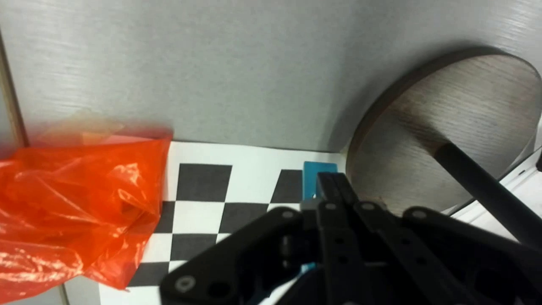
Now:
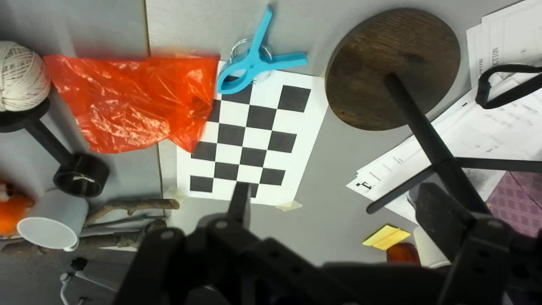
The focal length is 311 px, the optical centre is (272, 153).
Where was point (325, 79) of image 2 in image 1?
[347, 156]
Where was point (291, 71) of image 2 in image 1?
[294, 149]
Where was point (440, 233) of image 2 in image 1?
on the gripper
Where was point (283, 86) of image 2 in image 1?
[282, 171]
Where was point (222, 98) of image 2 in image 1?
[178, 198]
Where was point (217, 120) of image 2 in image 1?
[168, 230]
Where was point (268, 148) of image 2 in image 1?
hidden
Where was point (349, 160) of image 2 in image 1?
hidden
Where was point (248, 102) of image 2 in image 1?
[222, 199]
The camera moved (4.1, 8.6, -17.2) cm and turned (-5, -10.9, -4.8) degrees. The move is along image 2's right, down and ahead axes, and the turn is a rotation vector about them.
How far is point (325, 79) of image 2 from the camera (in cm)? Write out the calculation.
In image 1: (347, 156)
Lens distortion: small
Without the rotation = (347, 156) rotated by (5, 10.9, 4.8) degrees = (414, 137)
Parallax in x = 414 - 325 = 89 px
Pixels from centre = 414 - 272 = 142 px
Depth = (focal length * move right - pixels from centre * move ahead) / parallax = (311 * 4.1 - 142 * (-17.2)) / 89 = (1275.1 - (-2442.4)) / 89 = 3717.5 / 89 = 41.8 cm
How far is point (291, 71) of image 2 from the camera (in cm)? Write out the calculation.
In image 1: (294, 149)
Lens distortion: small
Without the rotation = (294, 149) rotated by (5, 10.9, 4.8) degrees = (357, 126)
Parallax in x = 357 - 291 = 66 px
Pixels from centre = 357 - 272 = 85 px
Depth = (focal length * move right - pixels from centre * move ahead) / parallax = (311 * 4.1 - 85 * (-17.2)) / 66 = (1275.1 - (-1462)) / 66 = 2737.1 / 66 = 41.5 cm
